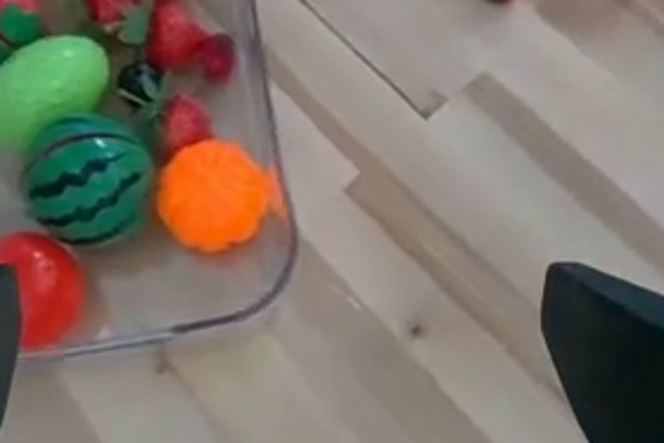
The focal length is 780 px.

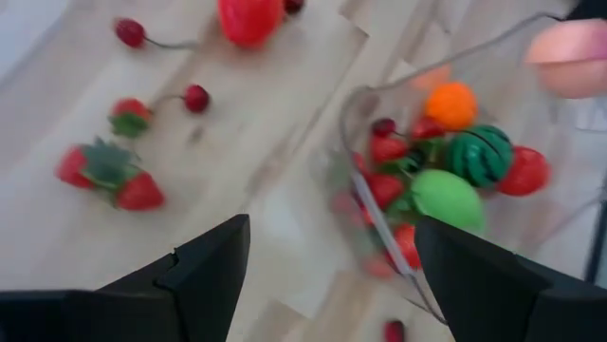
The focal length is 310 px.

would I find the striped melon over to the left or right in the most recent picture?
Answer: right
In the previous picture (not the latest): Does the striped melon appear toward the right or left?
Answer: left
